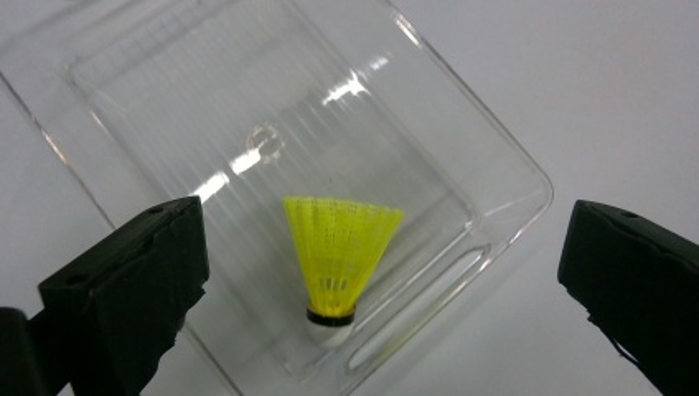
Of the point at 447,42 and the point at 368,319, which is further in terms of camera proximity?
the point at 447,42

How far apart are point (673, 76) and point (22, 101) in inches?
17.61

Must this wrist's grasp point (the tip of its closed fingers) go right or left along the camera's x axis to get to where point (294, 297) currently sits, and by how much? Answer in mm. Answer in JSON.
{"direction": "left", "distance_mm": 43}

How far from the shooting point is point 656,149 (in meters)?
0.248

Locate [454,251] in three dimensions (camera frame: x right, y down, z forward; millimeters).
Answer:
(66, 34, 227)

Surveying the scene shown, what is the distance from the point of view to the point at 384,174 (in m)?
0.232

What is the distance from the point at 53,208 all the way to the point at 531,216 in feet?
0.988

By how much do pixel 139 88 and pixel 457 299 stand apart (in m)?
0.246

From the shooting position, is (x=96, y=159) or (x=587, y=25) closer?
(x=96, y=159)

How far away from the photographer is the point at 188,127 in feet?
0.755

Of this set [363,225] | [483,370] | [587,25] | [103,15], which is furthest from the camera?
[587,25]

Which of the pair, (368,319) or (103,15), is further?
(103,15)

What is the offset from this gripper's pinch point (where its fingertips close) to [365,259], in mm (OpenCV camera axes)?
(-2, 24, 73)

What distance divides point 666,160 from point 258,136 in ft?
0.922

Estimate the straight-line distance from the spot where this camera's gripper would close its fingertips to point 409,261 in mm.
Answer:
118

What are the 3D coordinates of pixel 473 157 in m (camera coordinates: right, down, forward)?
(0.083, -0.027, 0.239)

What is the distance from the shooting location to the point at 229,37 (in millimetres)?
243

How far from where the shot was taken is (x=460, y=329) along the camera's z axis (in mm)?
219

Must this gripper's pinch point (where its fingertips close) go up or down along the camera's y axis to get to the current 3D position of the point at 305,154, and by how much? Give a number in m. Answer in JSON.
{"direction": "up", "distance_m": 0.036}

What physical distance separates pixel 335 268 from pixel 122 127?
166mm

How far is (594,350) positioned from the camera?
0.222m

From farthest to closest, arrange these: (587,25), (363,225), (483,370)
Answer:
(587,25) > (483,370) > (363,225)

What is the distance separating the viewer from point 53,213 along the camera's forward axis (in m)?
0.216

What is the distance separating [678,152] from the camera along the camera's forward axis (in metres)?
0.249

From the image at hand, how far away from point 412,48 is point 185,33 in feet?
0.513

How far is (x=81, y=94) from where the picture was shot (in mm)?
230

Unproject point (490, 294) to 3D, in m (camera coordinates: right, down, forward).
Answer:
(0.088, 0.060, 0.223)
